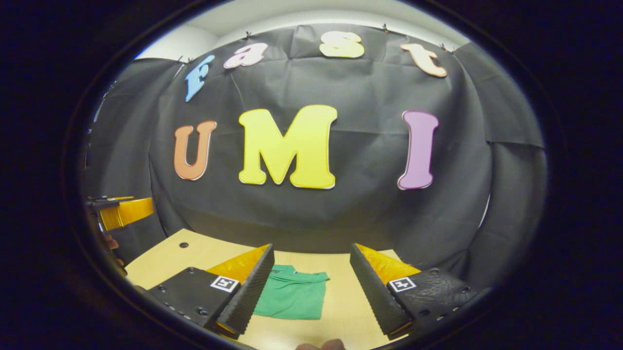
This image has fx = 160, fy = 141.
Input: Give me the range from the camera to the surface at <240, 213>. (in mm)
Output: Close to 547 millimetres.
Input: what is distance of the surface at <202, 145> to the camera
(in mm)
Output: The surface at <202, 145> sits about 530 millimetres away.
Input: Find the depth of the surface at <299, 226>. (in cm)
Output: The camera is 53.7 centimetres from the surface at <299, 226>.
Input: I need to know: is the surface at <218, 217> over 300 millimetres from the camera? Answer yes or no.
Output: yes
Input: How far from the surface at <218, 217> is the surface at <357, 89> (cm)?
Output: They're about 79.6 centimetres apart.
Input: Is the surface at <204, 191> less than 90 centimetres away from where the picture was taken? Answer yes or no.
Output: yes
